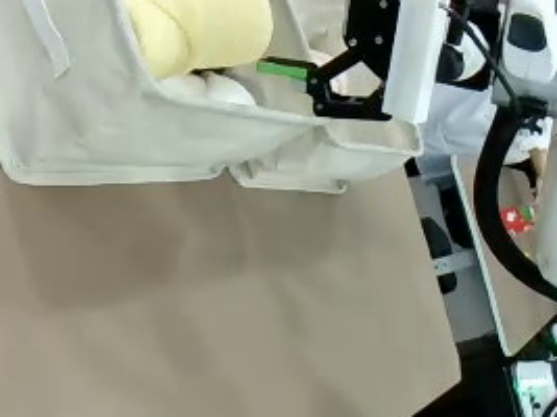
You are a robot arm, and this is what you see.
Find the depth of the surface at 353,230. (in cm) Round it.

Approx. 100 cm

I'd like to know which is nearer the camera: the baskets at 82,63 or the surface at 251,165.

The baskets at 82,63

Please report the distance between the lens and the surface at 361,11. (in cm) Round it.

Approx. 50 cm

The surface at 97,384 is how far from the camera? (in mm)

Approx. 522 mm

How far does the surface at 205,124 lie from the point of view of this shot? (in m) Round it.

Approx. 0.54 m

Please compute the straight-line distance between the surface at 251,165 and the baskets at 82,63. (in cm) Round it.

Approx. 33 cm

